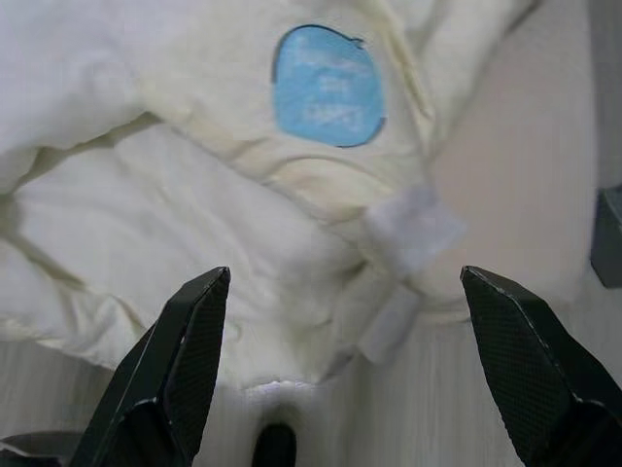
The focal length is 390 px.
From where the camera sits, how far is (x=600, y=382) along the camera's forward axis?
2.74 inches

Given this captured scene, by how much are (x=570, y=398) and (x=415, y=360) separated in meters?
0.730

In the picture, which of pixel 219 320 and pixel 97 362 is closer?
pixel 219 320

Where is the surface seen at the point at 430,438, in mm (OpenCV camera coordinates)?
(220, 384, 712)

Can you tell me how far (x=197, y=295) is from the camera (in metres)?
0.093

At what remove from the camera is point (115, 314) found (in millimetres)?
285

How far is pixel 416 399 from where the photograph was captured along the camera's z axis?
0.727 meters

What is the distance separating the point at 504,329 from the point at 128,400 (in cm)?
8.1

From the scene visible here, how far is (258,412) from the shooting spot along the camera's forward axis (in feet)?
2.251

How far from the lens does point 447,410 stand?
726mm

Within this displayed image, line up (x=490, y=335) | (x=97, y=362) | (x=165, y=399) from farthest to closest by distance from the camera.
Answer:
(x=97, y=362) → (x=490, y=335) → (x=165, y=399)

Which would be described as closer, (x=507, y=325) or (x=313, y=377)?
(x=507, y=325)

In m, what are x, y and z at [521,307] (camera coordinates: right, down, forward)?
(0.046, 0.018, 0.085)

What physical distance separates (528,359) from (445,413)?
74.6 centimetres

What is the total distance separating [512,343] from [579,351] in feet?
0.045

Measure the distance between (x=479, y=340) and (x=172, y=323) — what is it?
0.079m

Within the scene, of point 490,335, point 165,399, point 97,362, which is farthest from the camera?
point 97,362

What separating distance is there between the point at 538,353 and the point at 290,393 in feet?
2.276

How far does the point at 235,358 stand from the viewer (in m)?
0.305

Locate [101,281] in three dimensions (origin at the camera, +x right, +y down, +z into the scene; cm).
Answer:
(-15.2, 3.9, 28.6)

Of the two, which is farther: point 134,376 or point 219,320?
point 219,320

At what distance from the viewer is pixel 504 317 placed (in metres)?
0.091

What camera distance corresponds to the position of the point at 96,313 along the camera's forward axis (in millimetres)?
280
